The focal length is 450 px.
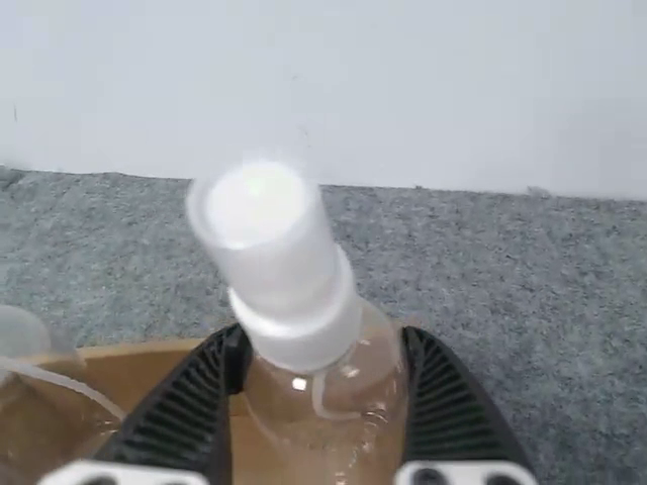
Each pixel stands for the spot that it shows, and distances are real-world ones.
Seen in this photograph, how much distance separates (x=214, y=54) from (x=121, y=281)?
14.2cm

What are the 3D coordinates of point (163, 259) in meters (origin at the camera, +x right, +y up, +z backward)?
(-0.102, -0.009, -0.275)

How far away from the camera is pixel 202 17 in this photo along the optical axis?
245mm

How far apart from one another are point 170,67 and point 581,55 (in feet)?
0.723

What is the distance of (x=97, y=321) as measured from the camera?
0.251 metres

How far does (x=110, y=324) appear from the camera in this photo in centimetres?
24.8

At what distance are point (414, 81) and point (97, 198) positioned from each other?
232mm

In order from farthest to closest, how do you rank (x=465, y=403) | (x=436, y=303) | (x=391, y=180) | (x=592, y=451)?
(x=391, y=180), (x=436, y=303), (x=592, y=451), (x=465, y=403)

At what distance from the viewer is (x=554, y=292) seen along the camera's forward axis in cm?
21.8

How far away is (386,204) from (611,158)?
12.2 centimetres

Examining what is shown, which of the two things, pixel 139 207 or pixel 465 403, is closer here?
pixel 465 403

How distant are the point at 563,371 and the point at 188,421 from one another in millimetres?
163

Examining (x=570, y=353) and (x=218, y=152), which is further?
(x=218, y=152)

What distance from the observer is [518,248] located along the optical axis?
0.782 ft

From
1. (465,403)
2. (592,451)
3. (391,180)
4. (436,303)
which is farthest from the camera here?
(391,180)

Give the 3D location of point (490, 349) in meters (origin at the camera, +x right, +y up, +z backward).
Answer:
(0.070, -0.047, -0.202)

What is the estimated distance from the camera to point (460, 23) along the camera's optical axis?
0.708 feet

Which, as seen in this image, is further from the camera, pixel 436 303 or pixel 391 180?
pixel 391 180

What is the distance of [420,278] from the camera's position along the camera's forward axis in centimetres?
23.3

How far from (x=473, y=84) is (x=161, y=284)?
0.202 m

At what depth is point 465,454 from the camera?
8.0 centimetres

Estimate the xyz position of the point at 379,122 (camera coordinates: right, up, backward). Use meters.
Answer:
(0.027, 0.071, -0.266)

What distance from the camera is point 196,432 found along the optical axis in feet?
0.283
